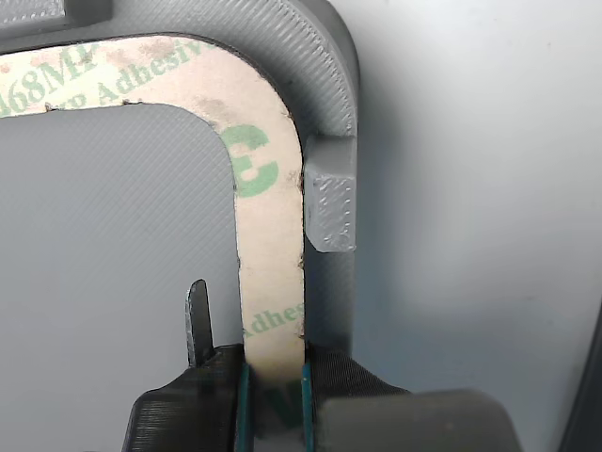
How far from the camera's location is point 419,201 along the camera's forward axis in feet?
0.55

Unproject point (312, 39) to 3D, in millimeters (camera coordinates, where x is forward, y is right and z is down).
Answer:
(106, 0, -34)

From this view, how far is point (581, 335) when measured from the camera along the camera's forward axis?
7.26 inches

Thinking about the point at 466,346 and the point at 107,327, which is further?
the point at 466,346

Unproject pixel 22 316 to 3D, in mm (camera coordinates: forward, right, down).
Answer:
(142, -70, 18)

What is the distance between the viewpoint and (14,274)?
0.449ft

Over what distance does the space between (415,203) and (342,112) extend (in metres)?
0.06

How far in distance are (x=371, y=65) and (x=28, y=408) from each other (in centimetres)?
12.8

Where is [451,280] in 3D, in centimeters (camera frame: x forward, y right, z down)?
(17.8, 3.9, 1.1)

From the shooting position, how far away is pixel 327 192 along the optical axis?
96 mm

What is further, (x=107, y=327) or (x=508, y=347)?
(x=508, y=347)

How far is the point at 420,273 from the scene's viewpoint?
178 mm

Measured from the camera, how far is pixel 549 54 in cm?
14.9

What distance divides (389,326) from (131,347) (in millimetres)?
78

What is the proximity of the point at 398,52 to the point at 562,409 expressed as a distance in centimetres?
12.9

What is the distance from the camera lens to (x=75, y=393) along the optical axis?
0.495 ft

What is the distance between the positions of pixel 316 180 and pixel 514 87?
83 mm

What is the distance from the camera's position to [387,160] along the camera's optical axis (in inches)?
6.47

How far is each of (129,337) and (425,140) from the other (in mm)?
87

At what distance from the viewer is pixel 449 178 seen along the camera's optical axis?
6.51 inches
